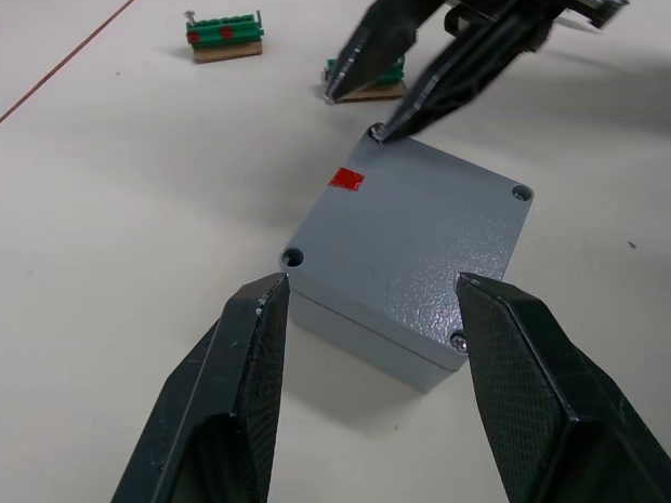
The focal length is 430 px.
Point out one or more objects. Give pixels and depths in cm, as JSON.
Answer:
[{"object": "lid", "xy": [419, 233], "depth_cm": 15.6}]

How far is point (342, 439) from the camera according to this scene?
0.553 feet

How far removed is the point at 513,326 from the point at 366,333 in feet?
0.29

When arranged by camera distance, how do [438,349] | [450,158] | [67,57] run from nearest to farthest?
[438,349] < [450,158] < [67,57]

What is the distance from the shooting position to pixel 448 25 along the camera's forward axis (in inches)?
7.60

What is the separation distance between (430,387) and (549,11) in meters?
0.15

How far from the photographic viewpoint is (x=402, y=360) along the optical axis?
160 mm

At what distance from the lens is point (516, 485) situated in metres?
0.07

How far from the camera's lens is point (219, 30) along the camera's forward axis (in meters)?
0.26

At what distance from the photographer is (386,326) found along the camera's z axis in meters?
0.14

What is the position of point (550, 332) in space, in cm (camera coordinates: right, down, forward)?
(3.5, 1.3, 6.8)

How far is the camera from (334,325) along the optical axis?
164 mm

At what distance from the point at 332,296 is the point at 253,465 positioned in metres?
0.09

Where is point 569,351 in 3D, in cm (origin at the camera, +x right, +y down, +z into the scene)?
(3.6, 1.5, 6.5)

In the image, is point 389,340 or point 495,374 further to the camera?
point 389,340

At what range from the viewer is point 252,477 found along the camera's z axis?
6.3 cm

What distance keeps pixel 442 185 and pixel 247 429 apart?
0.427ft

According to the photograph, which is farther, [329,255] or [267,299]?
[329,255]
